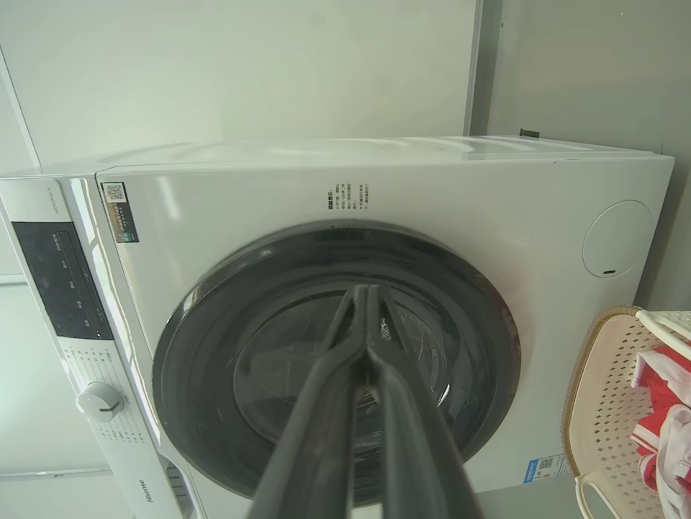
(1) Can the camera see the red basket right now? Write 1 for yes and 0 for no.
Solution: 0
(2) Estimate depth: the spot at pixel <637, 81>. I need it in metres. Roughly is fine.
Solution: It's about 0.52 meters away.
(3) What's the distance from my viewpoint to the spot at pixel <357, 225>, in metres? Roughly is fine.
Solution: Approximately 0.42 meters.
(4) What distance separates the basket from the camera, in metres? Roughly is fine. It may not be in the frame, in which case answer none.
Solution: Around 0.46 meters.
